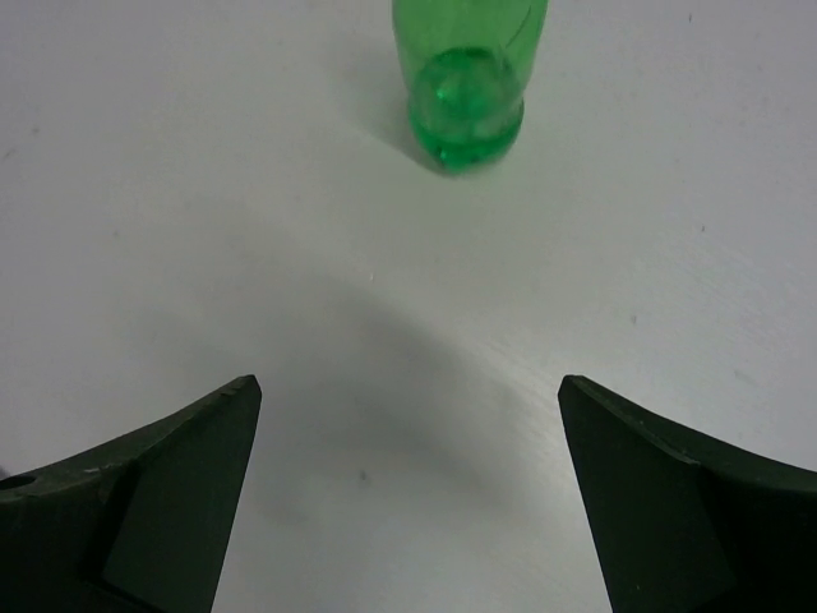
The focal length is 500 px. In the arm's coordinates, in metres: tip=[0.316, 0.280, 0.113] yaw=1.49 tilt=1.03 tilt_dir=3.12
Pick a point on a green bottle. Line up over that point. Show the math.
Green bottle: at (466, 51)
Where the gripper would land: (433, 397)
Gap right in the picture ~ 0.021 m
Gap up in the picture ~ 0.131 m
Picture right, in the arm's axes = (cos(yaw), sin(yaw)) = (cos(1.49), sin(1.49)) = (0.081, 0.997)
Picture up, in the arm's axes = (-sin(yaw), cos(yaw)) = (-0.997, 0.081)
Move = gap right * picture right + gap up * picture up = 0.021 * (0.081, 0.997) + 0.131 * (-0.997, 0.081) = (-0.129, 0.032) m
New position = tip + move = (0.316, 0.280) + (-0.129, 0.032) = (0.187, 0.312) m
Length of the move = sqrt((-0.129)**2 + 0.032**2) = 0.133 m
Lined up before moving (within 0.02 m)? 0.133 >= 0.02, so no
